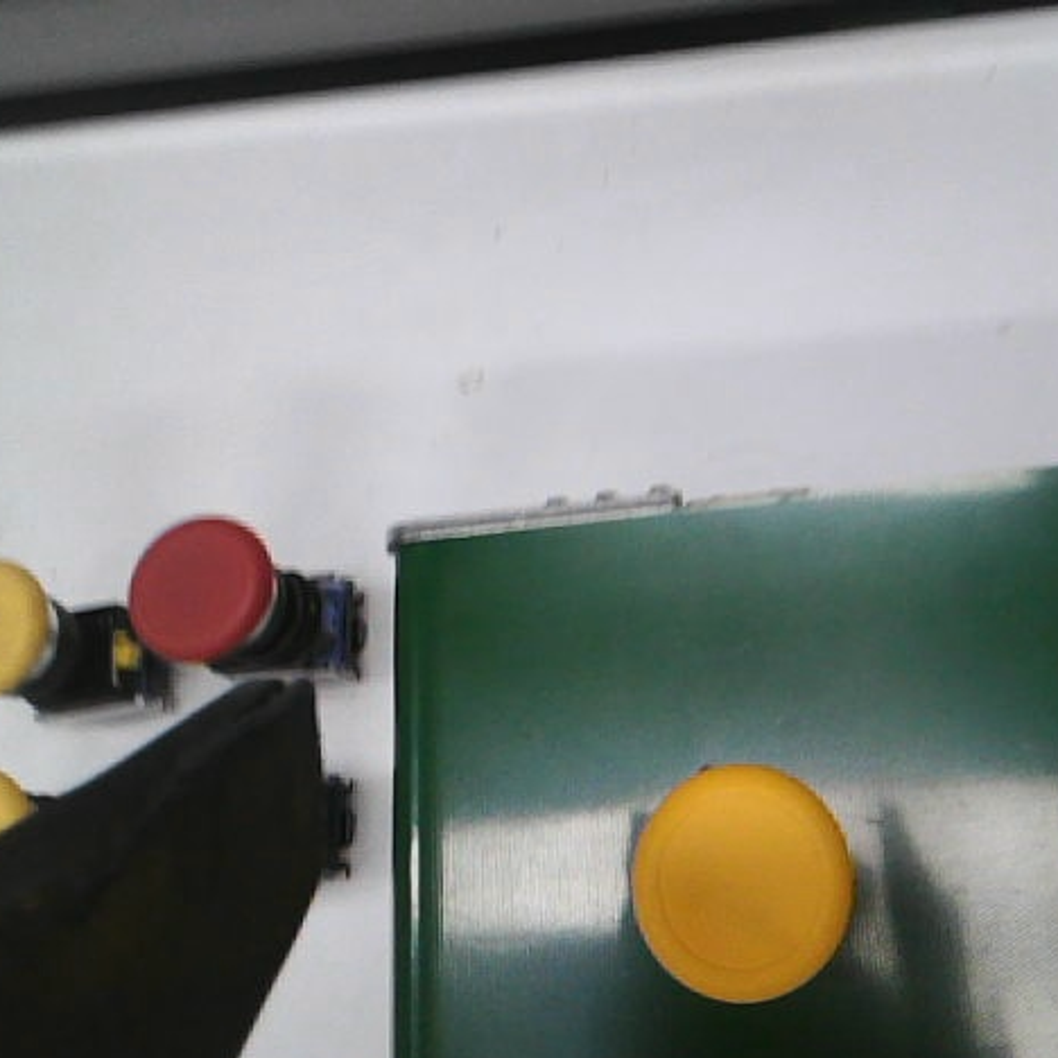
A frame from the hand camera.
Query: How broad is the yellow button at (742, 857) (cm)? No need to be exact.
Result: 4
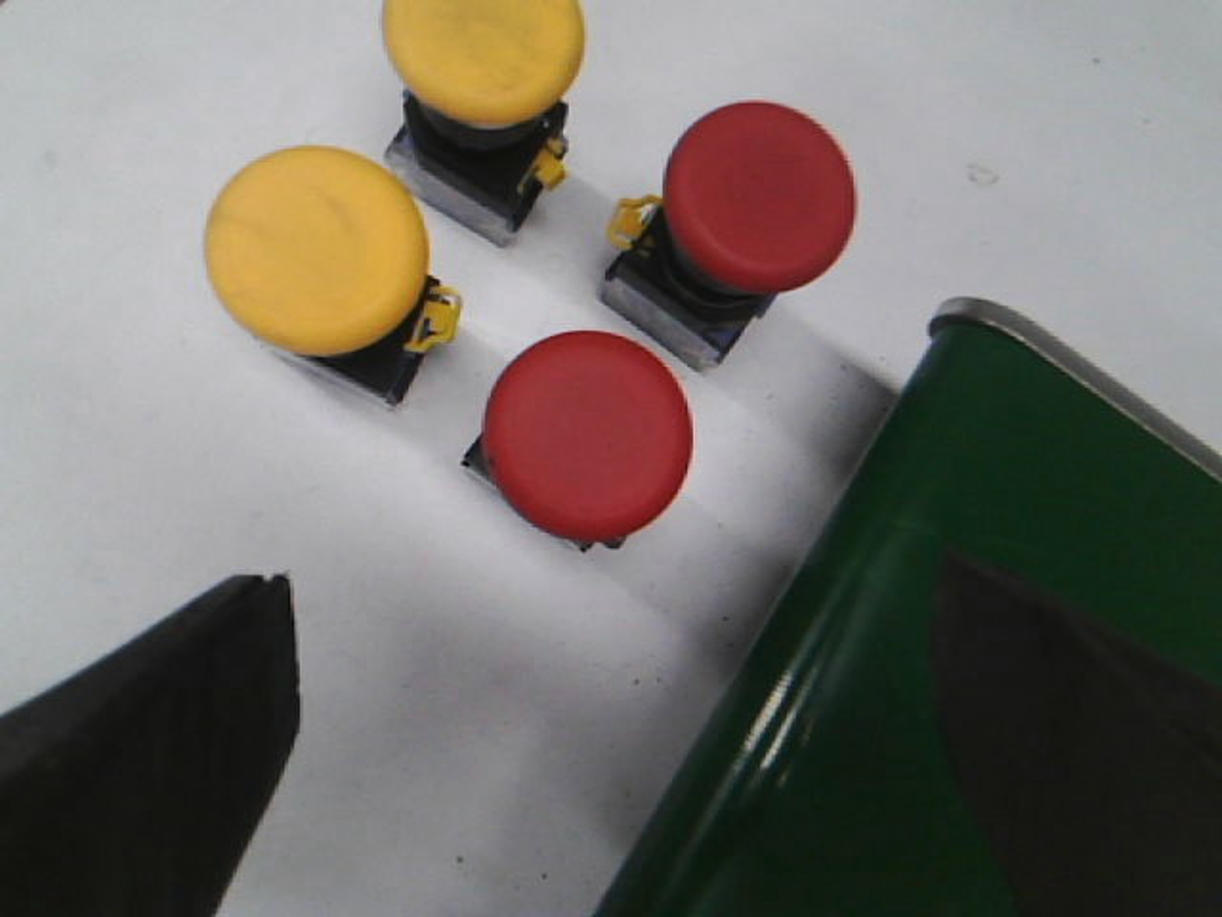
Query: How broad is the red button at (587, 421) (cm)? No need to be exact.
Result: 4
